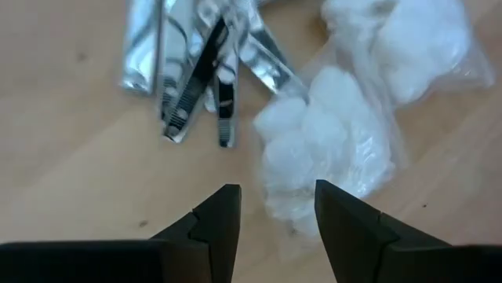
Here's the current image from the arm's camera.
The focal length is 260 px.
> If a sheet were pulled sideways across the picture so it covered the foil sachets near (196, 64) before the white packet near (329, 153), which side would it come from, right or left?
left
> Does nudging the foil sachets near (196, 64) on its left side, as the camera sees it, move it farther or closer, relative to the white packet near (329, 153)?
closer
